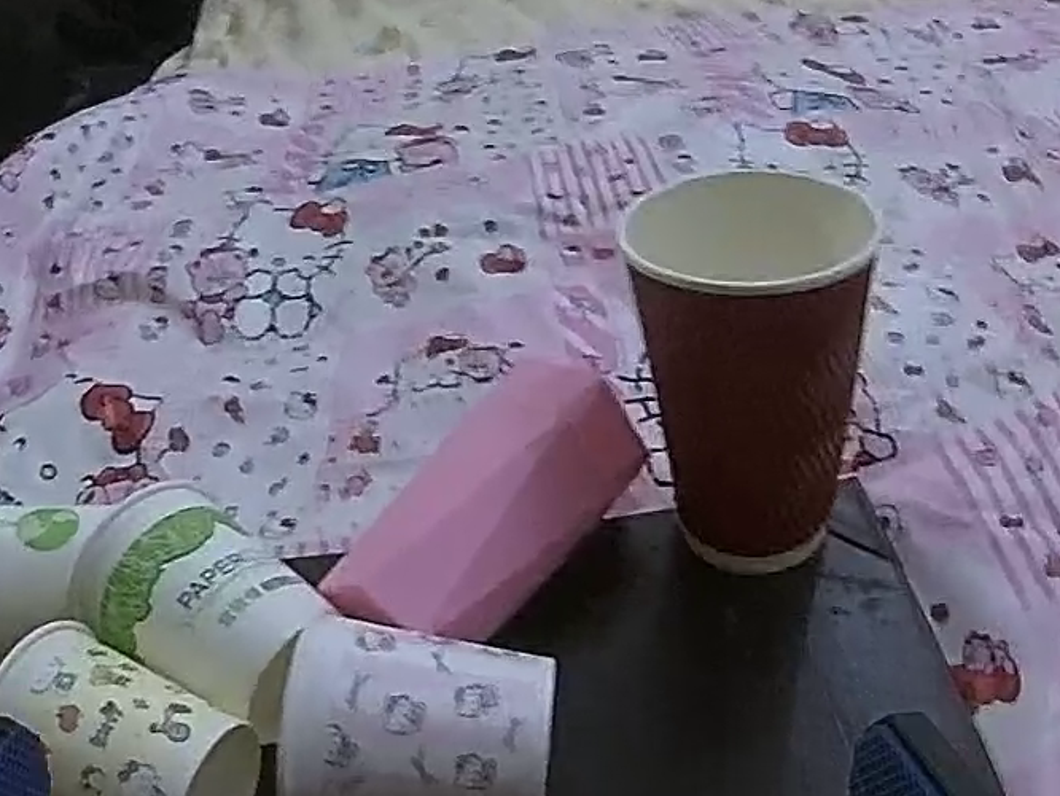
Q: Is a leftward sweep from the image centre the one that risks meeting the dark red paper cup?
A) yes
B) no
A: B)
Q: Placing a thin print of this photo face up on a lightbox and looking down, which side would the dark red paper cup appear on: right or left?
A) left
B) right
A: B)
